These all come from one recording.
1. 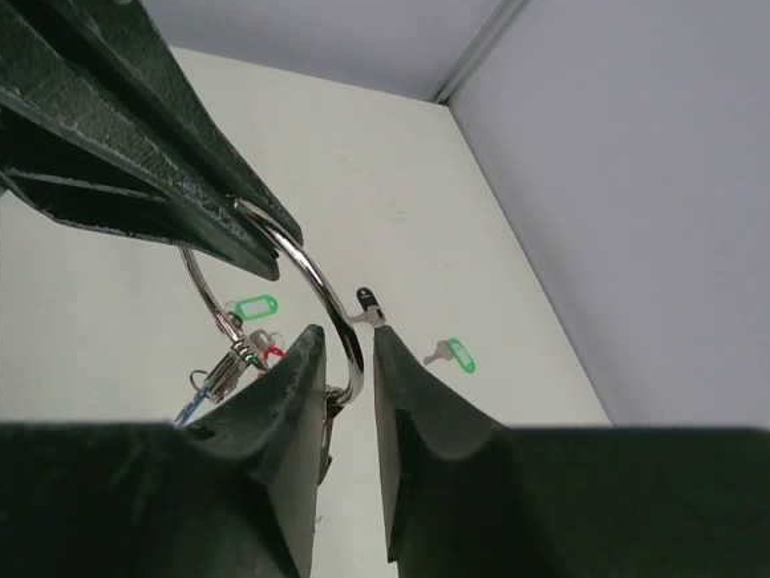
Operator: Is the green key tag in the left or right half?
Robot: left
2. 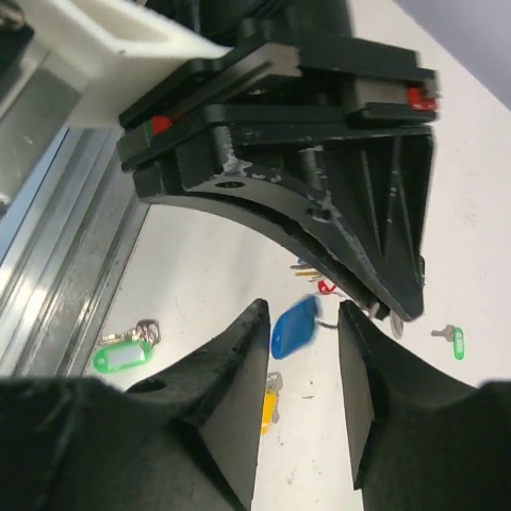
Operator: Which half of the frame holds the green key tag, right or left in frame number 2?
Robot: left
